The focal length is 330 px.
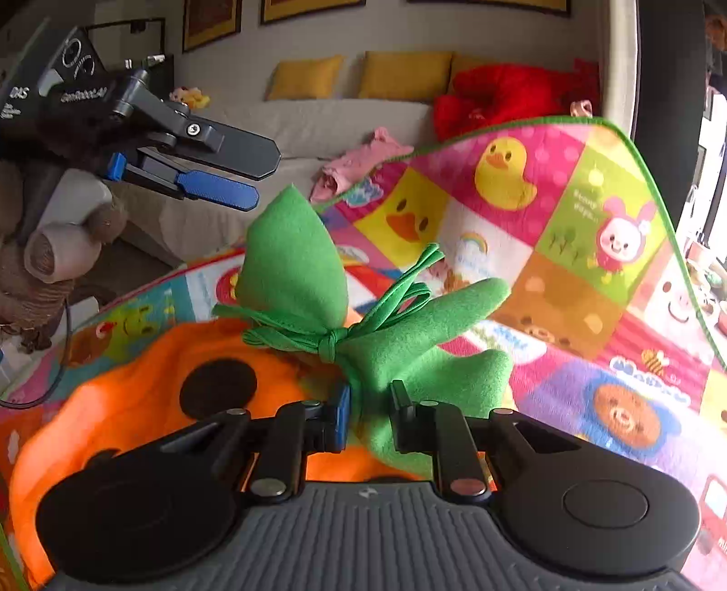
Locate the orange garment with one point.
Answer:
(136,409)

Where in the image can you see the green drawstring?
(332, 339)

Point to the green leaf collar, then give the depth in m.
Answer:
(409, 359), 0.143 m

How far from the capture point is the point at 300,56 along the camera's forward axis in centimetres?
139.6

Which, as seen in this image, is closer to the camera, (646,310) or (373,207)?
(646,310)

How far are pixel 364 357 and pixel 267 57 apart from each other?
6.671 ft

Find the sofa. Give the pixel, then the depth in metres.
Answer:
(318, 123), 1.327 metres

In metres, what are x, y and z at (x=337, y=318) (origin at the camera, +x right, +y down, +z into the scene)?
(-0.016, 0.007, 0.172)

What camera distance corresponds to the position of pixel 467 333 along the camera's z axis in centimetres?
34.3

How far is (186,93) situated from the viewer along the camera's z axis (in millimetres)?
1742

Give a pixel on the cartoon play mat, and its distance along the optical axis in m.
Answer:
(568, 291), 0.490 m

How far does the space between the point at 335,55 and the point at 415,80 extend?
49.5 cm

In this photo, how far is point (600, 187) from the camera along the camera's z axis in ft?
1.329

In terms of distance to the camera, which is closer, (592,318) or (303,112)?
(592,318)

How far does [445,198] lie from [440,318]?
526mm

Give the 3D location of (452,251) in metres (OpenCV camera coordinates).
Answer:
(0.154, -0.098, 0.599)

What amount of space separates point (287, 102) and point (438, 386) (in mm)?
1692

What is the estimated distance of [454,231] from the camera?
23.30 inches

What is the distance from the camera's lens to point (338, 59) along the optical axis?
1.307 metres

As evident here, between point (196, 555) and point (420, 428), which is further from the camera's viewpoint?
point (420, 428)

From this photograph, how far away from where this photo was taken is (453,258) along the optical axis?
600mm

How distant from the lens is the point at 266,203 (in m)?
0.918
